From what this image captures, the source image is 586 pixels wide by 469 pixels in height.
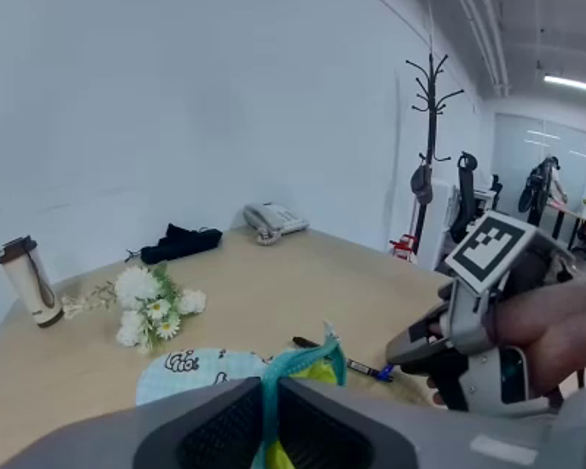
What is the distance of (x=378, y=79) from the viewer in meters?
1.254

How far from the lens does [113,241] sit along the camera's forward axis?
1.849ft

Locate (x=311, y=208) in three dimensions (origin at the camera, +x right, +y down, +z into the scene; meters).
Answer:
(0.090, -0.127, 1.091)

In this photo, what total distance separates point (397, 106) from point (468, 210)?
1.199m

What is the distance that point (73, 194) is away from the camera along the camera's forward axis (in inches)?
18.35

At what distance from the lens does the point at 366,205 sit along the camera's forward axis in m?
1.420

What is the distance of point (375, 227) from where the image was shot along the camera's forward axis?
5.104 feet

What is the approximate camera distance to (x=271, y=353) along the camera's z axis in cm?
27.4

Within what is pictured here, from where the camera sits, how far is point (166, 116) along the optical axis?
0.602 metres

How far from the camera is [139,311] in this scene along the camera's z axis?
0.886 ft

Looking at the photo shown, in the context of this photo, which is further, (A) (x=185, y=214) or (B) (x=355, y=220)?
(B) (x=355, y=220)

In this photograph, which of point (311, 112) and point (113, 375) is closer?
point (113, 375)

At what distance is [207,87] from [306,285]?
2.346 feet

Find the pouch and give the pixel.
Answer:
(191, 365)

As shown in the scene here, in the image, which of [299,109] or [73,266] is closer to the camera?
[73,266]

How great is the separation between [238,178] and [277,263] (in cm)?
41.5

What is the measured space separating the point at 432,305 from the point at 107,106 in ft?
3.123

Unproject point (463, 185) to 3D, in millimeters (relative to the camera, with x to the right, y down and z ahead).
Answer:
(1574, -501, 1813)
